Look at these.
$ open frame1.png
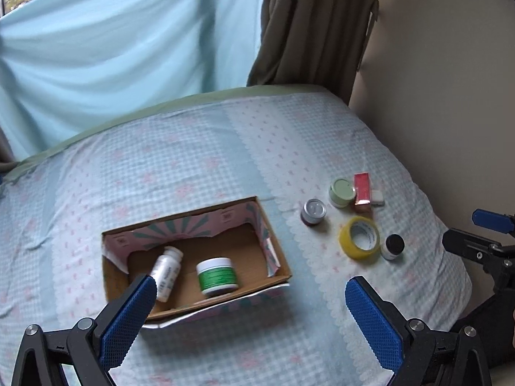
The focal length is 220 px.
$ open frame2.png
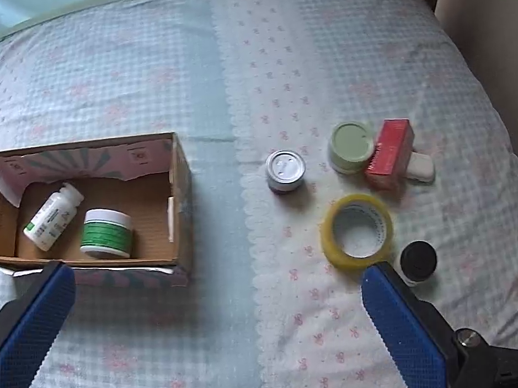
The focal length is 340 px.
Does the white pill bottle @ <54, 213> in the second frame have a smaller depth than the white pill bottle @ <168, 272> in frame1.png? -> no
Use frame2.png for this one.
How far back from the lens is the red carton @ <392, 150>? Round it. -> around 43 cm
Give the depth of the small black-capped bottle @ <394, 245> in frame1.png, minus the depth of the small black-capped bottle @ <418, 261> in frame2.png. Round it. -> 9 cm
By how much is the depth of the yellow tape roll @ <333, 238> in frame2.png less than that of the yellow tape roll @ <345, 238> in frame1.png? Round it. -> 7 cm
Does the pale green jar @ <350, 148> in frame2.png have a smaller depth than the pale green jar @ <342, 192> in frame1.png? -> yes
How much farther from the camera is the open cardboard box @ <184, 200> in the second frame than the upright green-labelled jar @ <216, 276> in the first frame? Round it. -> 6 cm
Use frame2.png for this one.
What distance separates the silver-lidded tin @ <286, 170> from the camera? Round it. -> around 45 cm
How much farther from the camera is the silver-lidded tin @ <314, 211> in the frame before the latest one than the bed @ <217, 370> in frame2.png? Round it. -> 12 cm
